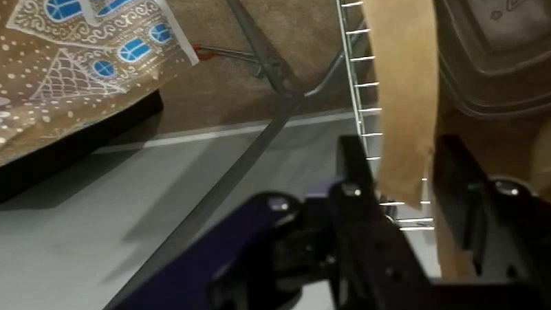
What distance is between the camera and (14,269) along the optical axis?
1.137 meters

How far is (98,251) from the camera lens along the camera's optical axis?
1108mm

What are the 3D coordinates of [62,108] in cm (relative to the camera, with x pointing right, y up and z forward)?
(-16.1, 3.6, 39.7)

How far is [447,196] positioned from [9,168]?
49.86 inches

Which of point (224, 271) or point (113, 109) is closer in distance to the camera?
point (224, 271)

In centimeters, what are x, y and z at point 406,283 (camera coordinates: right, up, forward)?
(2.3, -2.2, 8.7)

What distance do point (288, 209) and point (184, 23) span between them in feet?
5.458

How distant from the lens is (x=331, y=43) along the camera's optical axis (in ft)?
5.104

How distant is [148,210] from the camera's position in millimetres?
1255

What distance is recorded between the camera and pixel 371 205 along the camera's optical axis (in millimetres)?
123

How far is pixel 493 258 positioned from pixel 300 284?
47 mm

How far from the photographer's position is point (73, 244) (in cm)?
118.2

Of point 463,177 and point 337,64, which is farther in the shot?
point 337,64

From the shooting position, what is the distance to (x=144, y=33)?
511mm

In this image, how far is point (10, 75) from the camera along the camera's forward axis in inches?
15.90

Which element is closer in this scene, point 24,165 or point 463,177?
point 463,177

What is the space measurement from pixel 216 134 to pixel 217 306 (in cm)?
168.2

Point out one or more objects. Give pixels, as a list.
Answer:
- paper handle strap (397,47)
